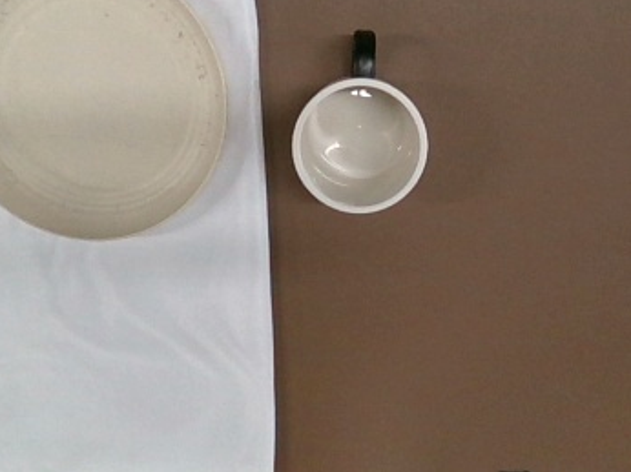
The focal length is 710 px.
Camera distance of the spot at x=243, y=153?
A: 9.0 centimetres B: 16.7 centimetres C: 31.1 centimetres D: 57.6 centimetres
D
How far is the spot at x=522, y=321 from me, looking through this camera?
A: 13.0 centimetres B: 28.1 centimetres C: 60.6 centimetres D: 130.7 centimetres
C
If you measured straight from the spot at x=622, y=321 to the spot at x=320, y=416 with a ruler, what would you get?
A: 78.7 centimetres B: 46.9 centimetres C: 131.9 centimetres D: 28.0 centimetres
D
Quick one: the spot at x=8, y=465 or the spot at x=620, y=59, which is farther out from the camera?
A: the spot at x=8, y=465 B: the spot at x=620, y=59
A
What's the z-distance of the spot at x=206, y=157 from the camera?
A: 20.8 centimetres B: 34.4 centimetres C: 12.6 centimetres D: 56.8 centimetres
D
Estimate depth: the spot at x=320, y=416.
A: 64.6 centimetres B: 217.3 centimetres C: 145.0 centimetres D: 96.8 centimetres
A
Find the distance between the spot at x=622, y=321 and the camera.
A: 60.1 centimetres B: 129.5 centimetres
A
